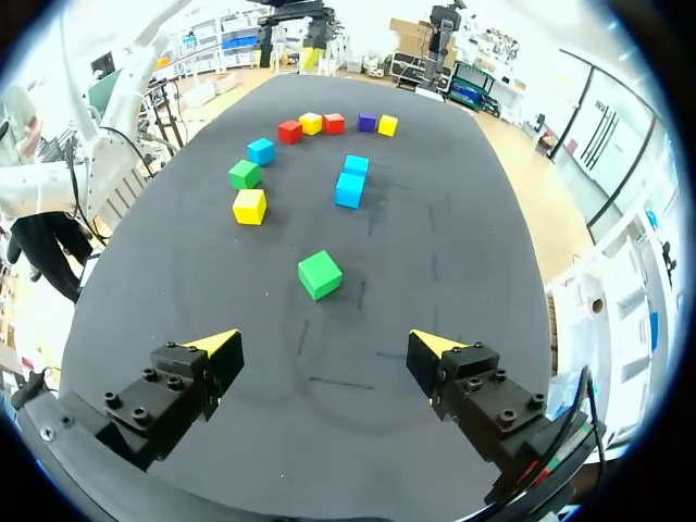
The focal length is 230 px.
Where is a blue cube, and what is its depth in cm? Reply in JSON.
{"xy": [349, 189], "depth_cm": 26.5}
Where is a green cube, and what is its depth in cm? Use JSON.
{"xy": [245, 174], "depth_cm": 26.7}
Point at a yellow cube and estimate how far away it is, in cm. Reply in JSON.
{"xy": [250, 203], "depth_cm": 24.1}
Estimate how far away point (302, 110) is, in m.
0.437
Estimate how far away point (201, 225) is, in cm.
25.8
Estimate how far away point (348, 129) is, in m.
0.396
